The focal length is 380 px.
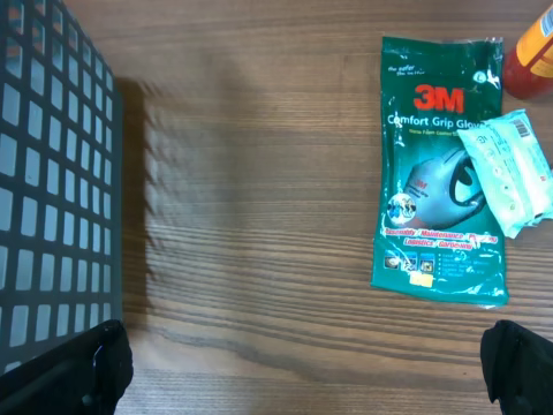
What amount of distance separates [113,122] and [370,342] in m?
0.367

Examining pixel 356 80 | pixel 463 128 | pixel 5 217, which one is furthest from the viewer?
pixel 356 80

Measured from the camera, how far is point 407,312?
0.374 meters

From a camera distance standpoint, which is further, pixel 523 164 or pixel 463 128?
pixel 463 128

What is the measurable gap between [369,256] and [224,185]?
0.182 metres

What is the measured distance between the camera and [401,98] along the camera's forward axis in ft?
1.351

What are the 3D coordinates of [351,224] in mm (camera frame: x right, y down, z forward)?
(83, 18, 404)

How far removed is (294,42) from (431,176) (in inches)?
9.51

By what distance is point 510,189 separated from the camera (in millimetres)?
351

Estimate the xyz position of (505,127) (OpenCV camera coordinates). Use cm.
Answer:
(23.7, -8.3, 36.7)

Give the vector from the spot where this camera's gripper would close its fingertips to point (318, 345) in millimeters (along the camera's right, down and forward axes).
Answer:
(37, 107, 285)

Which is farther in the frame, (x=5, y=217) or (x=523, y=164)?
(x=523, y=164)

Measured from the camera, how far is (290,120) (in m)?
0.444

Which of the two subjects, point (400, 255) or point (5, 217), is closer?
point (5, 217)

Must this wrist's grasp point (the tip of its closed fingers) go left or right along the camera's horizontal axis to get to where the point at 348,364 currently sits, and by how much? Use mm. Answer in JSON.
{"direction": "right", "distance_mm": 66}

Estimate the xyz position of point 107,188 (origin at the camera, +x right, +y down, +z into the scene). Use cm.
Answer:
(-17.4, -2.0, 40.2)

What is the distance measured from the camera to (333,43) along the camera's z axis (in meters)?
0.461

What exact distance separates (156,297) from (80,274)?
10.6cm

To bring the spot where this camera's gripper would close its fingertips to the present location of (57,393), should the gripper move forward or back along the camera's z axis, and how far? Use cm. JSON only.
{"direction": "back", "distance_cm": 2.2}

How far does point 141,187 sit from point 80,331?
0.184 m

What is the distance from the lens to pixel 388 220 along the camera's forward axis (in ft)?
1.252

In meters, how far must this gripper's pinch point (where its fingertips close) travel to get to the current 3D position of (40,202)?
0.261

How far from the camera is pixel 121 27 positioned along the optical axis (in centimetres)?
51.3

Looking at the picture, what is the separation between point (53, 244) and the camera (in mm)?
294

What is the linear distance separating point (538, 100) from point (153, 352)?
0.512 meters

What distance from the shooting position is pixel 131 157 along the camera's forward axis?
46.4 centimetres

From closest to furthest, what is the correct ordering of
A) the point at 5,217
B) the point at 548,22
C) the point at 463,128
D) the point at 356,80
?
the point at 5,217 < the point at 548,22 < the point at 463,128 < the point at 356,80
